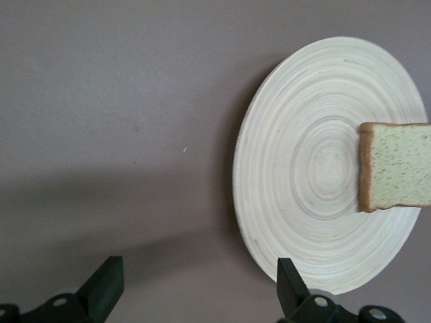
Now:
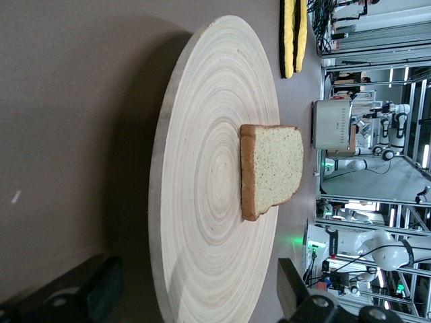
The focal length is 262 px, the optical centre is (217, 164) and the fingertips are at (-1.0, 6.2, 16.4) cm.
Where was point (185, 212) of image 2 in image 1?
[278, 179]
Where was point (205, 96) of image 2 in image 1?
[304, 100]
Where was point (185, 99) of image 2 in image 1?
[273, 103]
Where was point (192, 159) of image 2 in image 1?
[289, 144]
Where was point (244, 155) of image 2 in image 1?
[362, 150]
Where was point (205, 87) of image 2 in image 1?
[302, 94]
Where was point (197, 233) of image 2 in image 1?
[291, 199]
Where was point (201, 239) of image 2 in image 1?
[296, 205]
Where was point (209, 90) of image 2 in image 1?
[309, 95]
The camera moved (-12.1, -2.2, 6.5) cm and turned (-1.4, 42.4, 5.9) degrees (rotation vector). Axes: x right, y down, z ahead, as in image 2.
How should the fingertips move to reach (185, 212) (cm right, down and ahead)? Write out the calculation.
In image 1: (278, 179)
Lens distortion: small
Without the rotation = (278, 179) rotated by (1.4, -42.4, -5.9) degrees = (72, 178)
Shift in x = 72 - 185 = -113 px
Pixels from centre = 72 - 217 = -145 px
Depth = (focal length * move right - pixels from centre * move ahead) / shift = (262 * (-12.1) - (-145) * 6.5) / (-113) = (-3170.2 - (-942.5)) / (-113) = -2227.7 / (-113) = 19.7 cm
Right of the camera = (x - centre x) * depth / focal length = (185 - 217) * 19.7 / 262 = -2.4 cm
Down from the camera = (y - centre y) * depth / focal length = (212 - 164) * 19.7 / 262 = 3.6 cm
Offset = (right, down, depth) - fingertips = (-2.4, 3.6, 19.7) - (-1.0, 6.2, 16.4) = (-1.4, -2.6, 3.3) cm
Between the fingers? no
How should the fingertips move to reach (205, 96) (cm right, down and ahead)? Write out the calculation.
In image 1: (304, 100)
Lens distortion: small
Without the rotation = (304, 100) rotated by (1.4, -42.4, -5.9) degrees = (92, 91)
Shift in x = 92 - 205 = -113 px
Pixels from centre = 92 - 217 = -125 px
Depth = (focal length * move right - pixels from centre * move ahead) / shift = (262 * (-12.1) - (-125) * 6.5) / (-113) = (-3170.2 - (-812.5)) / (-113) = -2357.7 / (-113) = 20.9 cm
Right of the camera = (x - centre x) * depth / focal length = (205 - 217) * 20.9 / 262 = -1.0 cm
Down from the camera = (y - centre y) * depth / focal length = (96 - 164) * 20.9 / 262 = -5.4 cm
Offset = (right, down, depth) - fingertips = (-1.0, -5.4, 20.9) - (-1.0, 6.2, 16.4) = (0.0, -11.6, 4.5) cm
Between the fingers? no
